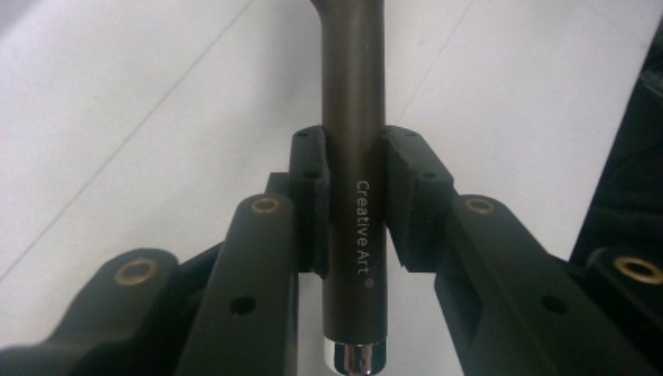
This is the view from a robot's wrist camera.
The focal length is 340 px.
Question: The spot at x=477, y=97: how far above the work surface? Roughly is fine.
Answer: ~0 in

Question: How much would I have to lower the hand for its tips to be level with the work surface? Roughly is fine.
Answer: ~2 in

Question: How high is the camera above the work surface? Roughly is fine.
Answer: ~6 in

